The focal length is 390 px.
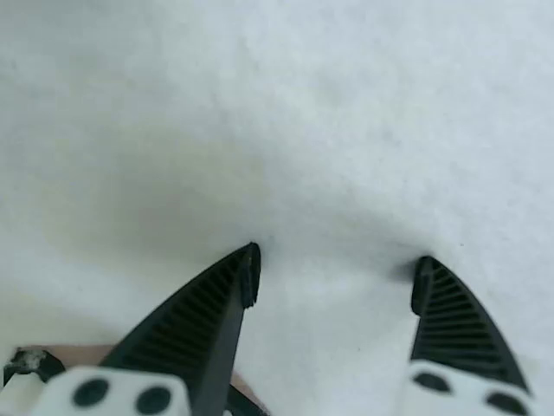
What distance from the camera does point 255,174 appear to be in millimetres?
114

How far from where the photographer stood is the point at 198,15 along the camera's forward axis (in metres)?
0.096

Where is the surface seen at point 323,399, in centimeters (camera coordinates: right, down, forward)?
(1.5, 7.5, 15.3)

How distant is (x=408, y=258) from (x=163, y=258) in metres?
0.079

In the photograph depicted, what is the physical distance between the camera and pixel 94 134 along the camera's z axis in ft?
0.367

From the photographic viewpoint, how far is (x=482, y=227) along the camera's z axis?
11.5cm

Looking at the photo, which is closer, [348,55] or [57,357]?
[348,55]

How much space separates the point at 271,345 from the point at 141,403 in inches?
3.10

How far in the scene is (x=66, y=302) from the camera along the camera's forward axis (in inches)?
5.58

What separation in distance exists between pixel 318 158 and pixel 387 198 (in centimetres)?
2.3

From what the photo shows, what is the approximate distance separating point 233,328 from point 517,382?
0.066m

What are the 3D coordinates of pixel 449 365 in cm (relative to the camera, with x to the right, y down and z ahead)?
(3.7, 3.5, 8.9)

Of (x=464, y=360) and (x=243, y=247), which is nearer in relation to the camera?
(x=464, y=360)

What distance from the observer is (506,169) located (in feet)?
0.349

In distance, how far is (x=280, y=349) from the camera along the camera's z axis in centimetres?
14.4

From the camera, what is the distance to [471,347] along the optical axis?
93 millimetres

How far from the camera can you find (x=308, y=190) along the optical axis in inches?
4.51

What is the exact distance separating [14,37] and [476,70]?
0.118 meters

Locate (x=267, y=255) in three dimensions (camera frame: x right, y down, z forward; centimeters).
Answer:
(-0.6, 1.5, 12.6)

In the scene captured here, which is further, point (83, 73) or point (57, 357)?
point (57, 357)
